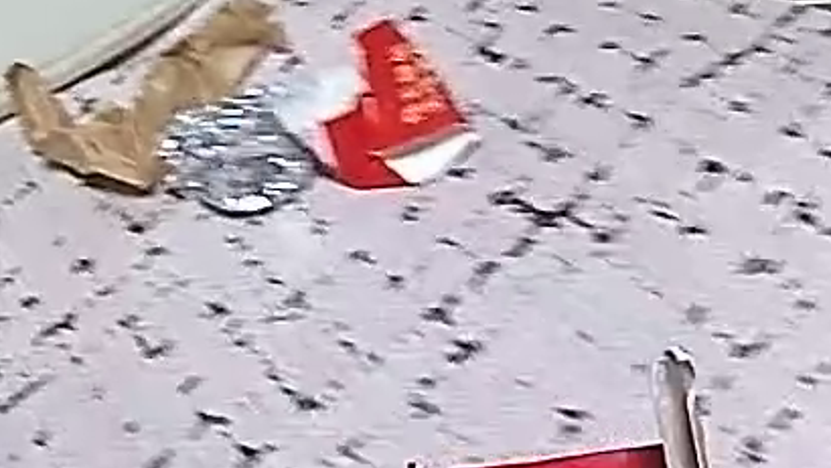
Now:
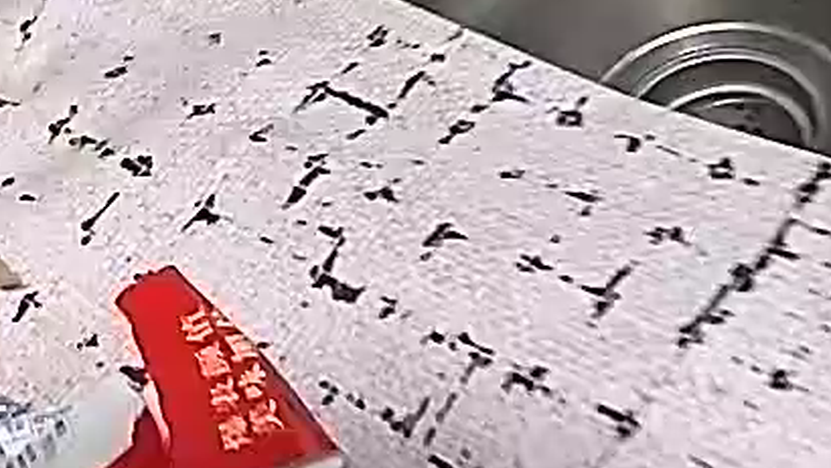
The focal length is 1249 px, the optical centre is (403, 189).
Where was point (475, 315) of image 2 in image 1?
[569, 68]
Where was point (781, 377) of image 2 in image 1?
[740, 106]
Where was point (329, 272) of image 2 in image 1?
[486, 47]
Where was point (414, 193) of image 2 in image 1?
[547, 9]
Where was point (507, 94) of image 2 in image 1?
out of view
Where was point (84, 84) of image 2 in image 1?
out of view
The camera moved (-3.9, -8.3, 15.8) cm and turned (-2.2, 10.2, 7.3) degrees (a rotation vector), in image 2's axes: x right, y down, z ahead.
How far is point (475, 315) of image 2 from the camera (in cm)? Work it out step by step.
Same point in image 1: (569, 68)
Lens distortion: small
Without the rotation = (569, 68) rotated by (2.2, -10.2, -7.3) degrees = (327, 14)
Disparity in y = 14 - 315 = -301 px
Pixels from centre = 14 - 189 = -175 px
Depth = (focal length * move down - pixels from centre * move ahead) / disparity = (1249 * (-8.3) - (-175) * 15.8) / (-301) = (-10366.7 - (-2765)) / (-301) = -7601.7 / (-301) = 25.3 cm
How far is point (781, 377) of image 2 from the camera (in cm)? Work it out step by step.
Same point in image 1: (740, 106)
Lens distortion: too large to triangulate
Depth ~ 22.3 cm
